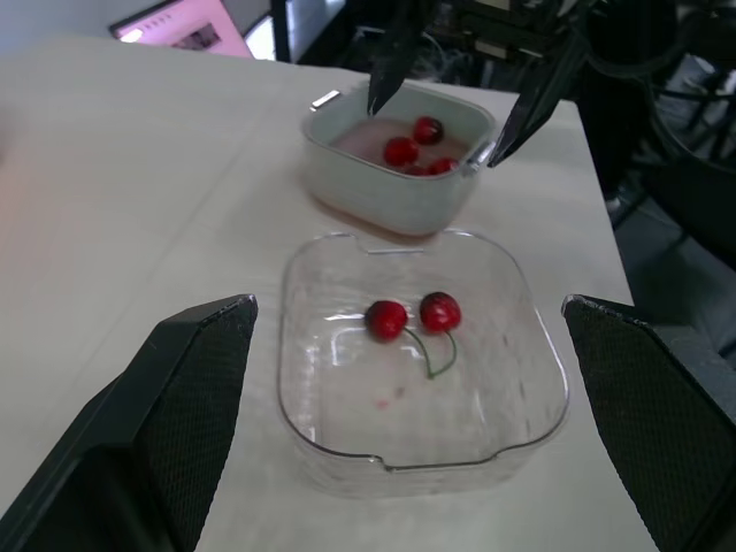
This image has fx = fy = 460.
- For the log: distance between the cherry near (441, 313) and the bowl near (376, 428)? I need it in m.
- 0.093 m.
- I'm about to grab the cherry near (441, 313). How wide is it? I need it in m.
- 0.030 m.
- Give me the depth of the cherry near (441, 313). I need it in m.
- 0.324 m.
